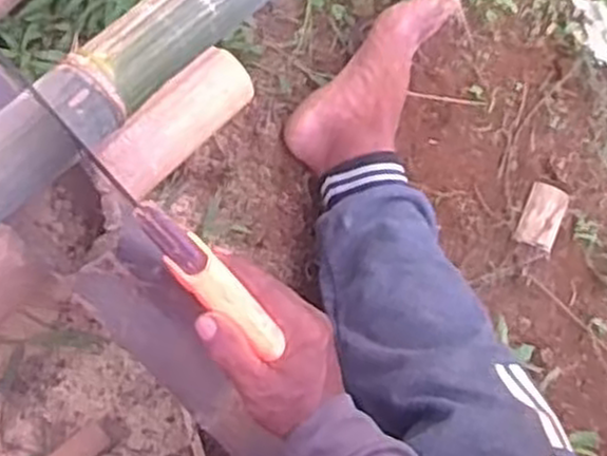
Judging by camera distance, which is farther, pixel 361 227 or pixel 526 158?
pixel 526 158

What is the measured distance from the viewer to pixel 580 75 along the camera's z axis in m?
0.954

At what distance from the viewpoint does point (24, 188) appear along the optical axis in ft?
2.008

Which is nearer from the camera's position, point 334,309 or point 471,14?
point 334,309

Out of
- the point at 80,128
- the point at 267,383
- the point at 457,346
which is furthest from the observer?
the point at 457,346

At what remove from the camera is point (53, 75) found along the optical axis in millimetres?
619

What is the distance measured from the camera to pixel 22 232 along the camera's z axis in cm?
71.9

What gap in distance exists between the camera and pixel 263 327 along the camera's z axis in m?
0.552

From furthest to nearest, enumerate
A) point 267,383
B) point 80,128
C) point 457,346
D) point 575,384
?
point 575,384 → point 457,346 → point 80,128 → point 267,383

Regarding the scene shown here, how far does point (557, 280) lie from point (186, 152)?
0.420 m

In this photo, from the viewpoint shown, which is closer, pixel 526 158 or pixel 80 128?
pixel 80 128

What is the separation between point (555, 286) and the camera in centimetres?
89.6

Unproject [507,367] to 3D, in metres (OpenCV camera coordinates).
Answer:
(0.166, 0.116, 0.680)

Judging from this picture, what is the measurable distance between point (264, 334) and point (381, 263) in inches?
8.78

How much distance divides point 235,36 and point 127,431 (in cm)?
43.1

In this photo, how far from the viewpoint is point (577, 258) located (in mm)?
905

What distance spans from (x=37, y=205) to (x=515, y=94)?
21.23 inches

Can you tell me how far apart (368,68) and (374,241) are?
0.615 ft

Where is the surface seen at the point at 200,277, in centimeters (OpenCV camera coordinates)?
(-7.1, 3.4, 55.1)

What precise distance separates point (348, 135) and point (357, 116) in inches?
0.82

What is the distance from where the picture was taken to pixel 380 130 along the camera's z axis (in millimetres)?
828

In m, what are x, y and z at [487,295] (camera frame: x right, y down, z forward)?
(0.193, 0.072, 0.879)

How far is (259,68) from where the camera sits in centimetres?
89.8
